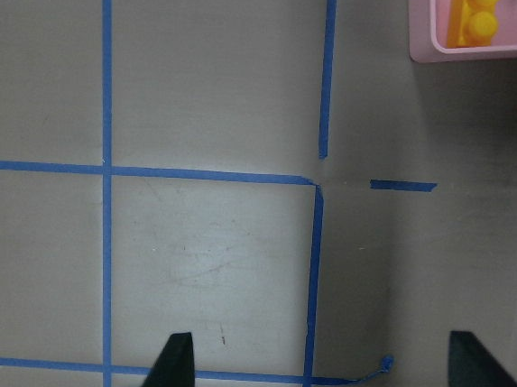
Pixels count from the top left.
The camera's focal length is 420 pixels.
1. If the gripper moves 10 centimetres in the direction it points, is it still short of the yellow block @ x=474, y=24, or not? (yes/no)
Yes.
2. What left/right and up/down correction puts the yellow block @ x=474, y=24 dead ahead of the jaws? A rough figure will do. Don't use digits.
Right sixteen centimetres, up eighteen centimetres.
